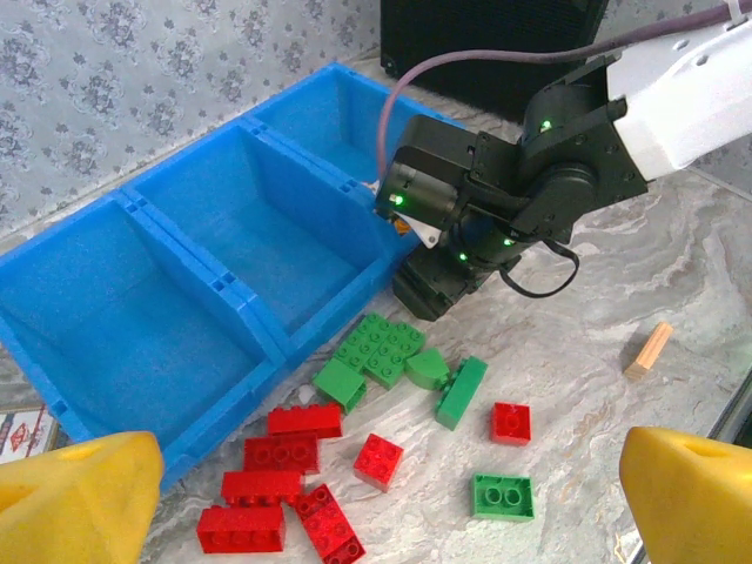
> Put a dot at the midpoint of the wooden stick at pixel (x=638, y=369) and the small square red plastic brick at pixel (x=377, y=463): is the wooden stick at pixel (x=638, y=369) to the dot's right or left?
right
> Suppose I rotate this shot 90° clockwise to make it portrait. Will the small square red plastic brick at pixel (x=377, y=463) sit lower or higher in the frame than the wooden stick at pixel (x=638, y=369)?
higher
